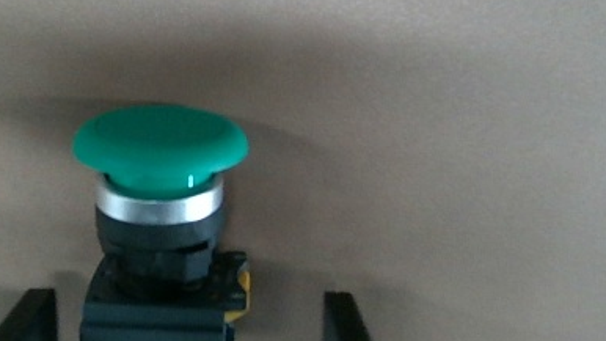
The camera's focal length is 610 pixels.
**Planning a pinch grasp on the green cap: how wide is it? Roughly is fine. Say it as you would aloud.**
thirty-seven millimetres

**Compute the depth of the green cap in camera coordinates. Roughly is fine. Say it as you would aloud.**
one hundred twenty-eight millimetres

